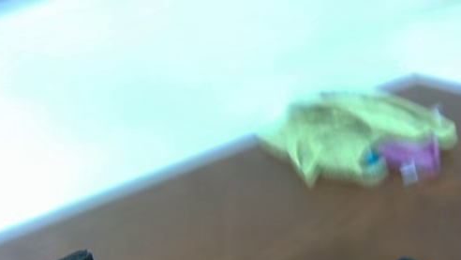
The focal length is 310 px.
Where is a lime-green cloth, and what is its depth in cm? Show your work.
Position in the image: (334, 126)
Edge pixels: (260, 139), (456, 139)
Apparent size = 456 - 260 = 196 px
Real size ~ 33.7 cm
Distance from the camera = focal length * real size / apparent size = 310 * 33.7 / 196 = 53.3 cm
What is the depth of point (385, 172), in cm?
44.0
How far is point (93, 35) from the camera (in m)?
0.543
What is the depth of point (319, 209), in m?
0.423
